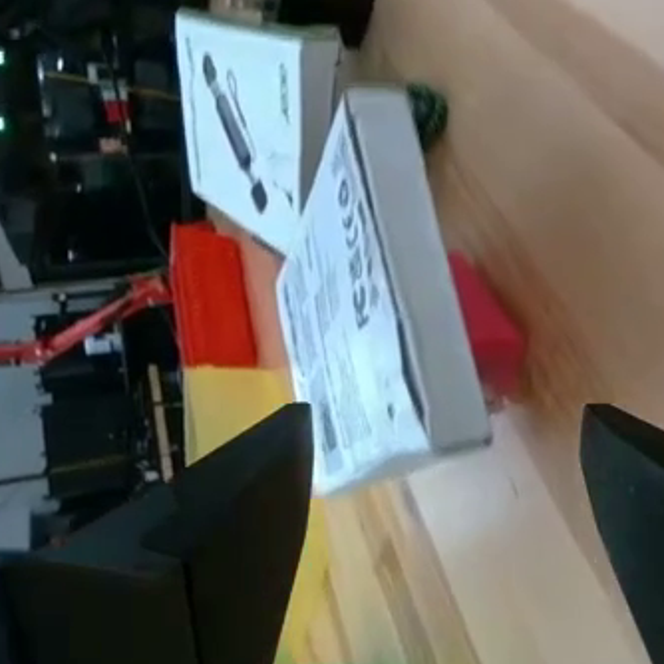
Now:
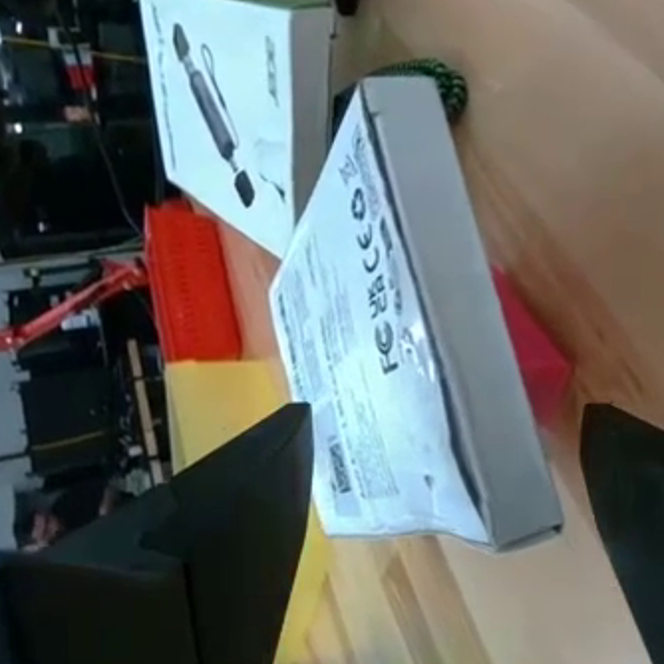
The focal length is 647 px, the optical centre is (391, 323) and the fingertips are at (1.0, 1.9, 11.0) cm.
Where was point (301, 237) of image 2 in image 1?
[302, 228]
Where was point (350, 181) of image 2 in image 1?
[338, 174]
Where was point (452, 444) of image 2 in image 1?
[403, 370]
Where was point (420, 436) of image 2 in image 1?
[383, 370]
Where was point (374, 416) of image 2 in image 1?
[353, 368]
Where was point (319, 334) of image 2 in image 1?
[313, 310]
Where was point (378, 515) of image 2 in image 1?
[356, 459]
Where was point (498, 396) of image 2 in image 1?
[442, 337]
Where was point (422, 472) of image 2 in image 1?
[386, 403]
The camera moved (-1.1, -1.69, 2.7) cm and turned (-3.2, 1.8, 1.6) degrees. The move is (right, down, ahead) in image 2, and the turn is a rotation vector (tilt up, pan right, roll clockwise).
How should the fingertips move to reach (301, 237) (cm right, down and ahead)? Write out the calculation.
Match in image 1: (302, 228)
Lens distortion: small
Corrected for the turn = (302, 228) rotated by (3.2, -1.8, -1.6) degrees = (277, 193)
Shift in y = 193 - 237 = -44 px
Pixels from centre = 193 - 323 = -130 px
Depth = (focal length * move down - pixels from centre * move ahead) / shift = (647 * (-1.69) - (-130) * 2.7) / (-44) = (-1093.43 - (-351)) / (-44) = -742.43 / (-44) = 16.9 cm
Right of the camera = (x - centre x) * depth / focal length = (301 - 391) * 16.9 / 647 = -2.4 cm
Down from the camera = (y - centre y) * depth / focal length = (237 - 323) * 16.9 / 647 = -2.2 cm
Offset = (right, down, depth) - fingertips = (-2.4, -2.2, 16.9) - (1.0, 1.9, 11.0) = (-3.4, -4.1, 5.9) cm
Between the fingers? no
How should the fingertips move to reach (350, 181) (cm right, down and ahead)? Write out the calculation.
Match in image 1: (338, 174)
Lens distortion: small
Corrected for the turn = (338, 174) rotated by (3.2, -1.8, -1.6) degrees = (312, 137)
Shift in y = 137 - 181 = -44 px
Pixels from centre = 137 - 323 = -186 px
Depth = (focal length * move down - pixels from centre * move ahead) / shift = (647 * (-1.69) - (-186) * 2.7) / (-44) = (-1093.43 - (-502.2)) / (-44) = -591.23 / (-44) = 13.4 cm
Right of the camera = (x - centre x) * depth / focal length = (350 - 391) * 13.4 / 647 = -0.8 cm
Down from the camera = (y - centre y) * depth / focal length = (181 - 323) * 13.4 / 647 = -2.9 cm
Offset = (right, down, depth) - fingertips = (-0.8, -2.9, 13.4) - (1.0, 1.9, 11.0) = (-1.8, -4.8, 2.4) cm
Between the fingers? no
